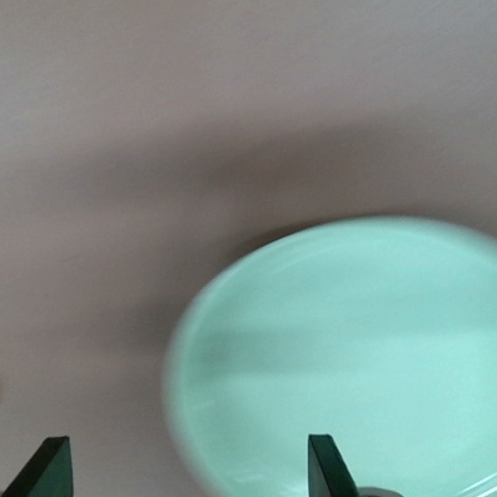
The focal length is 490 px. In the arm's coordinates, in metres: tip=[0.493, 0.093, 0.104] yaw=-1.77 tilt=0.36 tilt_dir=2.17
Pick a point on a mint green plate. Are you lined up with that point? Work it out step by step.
Mint green plate: at (411, 339)
Going straight down, the gripper lands at: (246, 318)
Gap right in the image ~ 0.083 m
Gap up in the image ~ -0.005 m
Image right, in the arm's axes = (cos(yaw), sin(yaw)) = (cos(-1.77), sin(-1.77)) = (-0.198, -0.980)
Image up, in the arm's axes = (-sin(yaw), cos(yaw)) = (0.980, -0.198)
Move = gap right * image right + gap up * image up = 0.083 * (-0.198, -0.980) + (-0.005) * (0.980, -0.198) = (-0.021, -0.080) m
New position = tip + move = (0.493, 0.093) + (-0.021, -0.080) = (0.472, 0.013) m
Length of the move = sqrt((-0.021)**2 + (-0.080)**2) = 0.083 m
Lined up (within 0.02 m)? 0.083 >= 0.02, so no
